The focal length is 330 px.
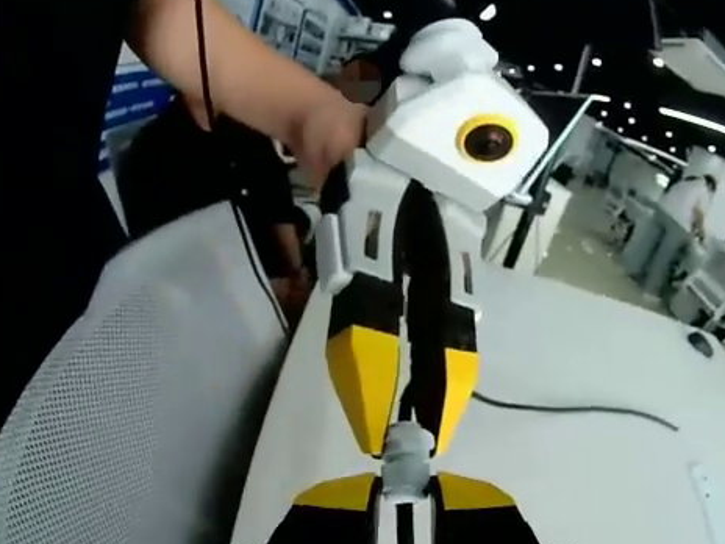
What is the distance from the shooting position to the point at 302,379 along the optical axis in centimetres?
32.4

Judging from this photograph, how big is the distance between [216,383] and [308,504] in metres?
0.24

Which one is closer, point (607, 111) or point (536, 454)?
point (536, 454)

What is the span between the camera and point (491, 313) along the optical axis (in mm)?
474

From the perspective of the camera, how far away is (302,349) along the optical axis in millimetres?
359

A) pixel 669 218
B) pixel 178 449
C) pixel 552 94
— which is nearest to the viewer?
pixel 178 449

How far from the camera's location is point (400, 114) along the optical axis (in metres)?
0.12

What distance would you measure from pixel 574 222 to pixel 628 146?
1.89 metres

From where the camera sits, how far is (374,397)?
0.366ft

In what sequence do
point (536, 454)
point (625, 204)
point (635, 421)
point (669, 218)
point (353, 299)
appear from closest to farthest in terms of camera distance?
point (353, 299) < point (536, 454) < point (635, 421) < point (669, 218) < point (625, 204)

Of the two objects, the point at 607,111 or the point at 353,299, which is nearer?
the point at 353,299

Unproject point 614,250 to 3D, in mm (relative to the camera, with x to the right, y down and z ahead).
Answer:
(3108, -376, 3255)

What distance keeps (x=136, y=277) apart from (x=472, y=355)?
251mm

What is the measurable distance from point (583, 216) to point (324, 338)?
16.229 feet

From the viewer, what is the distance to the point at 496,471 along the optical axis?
253mm

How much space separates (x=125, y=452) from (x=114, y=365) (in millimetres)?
65

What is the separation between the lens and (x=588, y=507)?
0.692 feet

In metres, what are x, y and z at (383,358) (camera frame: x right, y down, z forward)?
(0.008, 0.031, 0.117)

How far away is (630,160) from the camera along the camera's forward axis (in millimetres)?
3638

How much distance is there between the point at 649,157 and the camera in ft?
11.00

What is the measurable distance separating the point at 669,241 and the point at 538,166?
10.295 feet

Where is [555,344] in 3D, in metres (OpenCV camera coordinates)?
(0.293, 0.104, 0.433)

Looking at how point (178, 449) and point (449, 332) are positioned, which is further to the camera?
point (178, 449)
